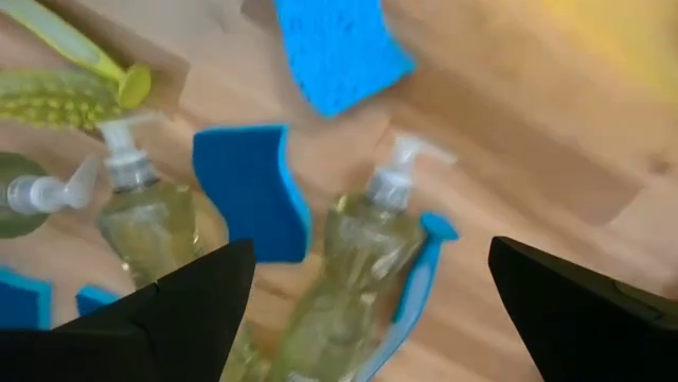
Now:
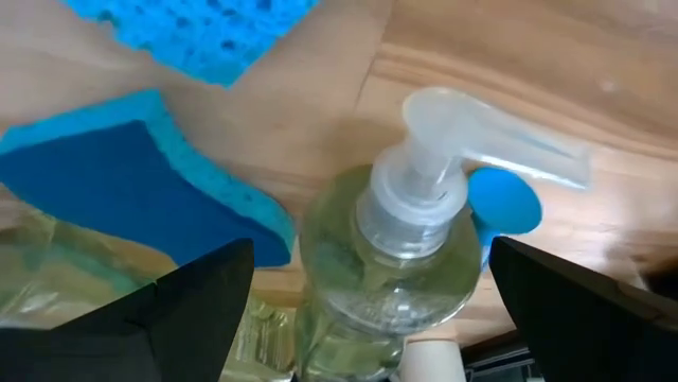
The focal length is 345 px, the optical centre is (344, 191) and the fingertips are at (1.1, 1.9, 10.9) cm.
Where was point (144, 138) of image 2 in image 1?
[277, 141]
